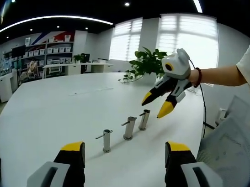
Query: Checking: how far is the pins @ 129,128 from the spot at 151,110? (Unit: inches) Leave out the unit.
Result: 8
Query: Tell me how much more distant the spot at 102,93 is than the pins @ 129,128. (Unit: inches) Leave out the unit.
Result: 12
Query: Which is nearer to the camera, would you say: the spot at 53,146 or the spot at 151,110?
Result: spot at 53,146
Query: How far does the spot at 92,46 lie from the point of view of this shot? (Unit: inches) Leave out the unit.
Result: 192
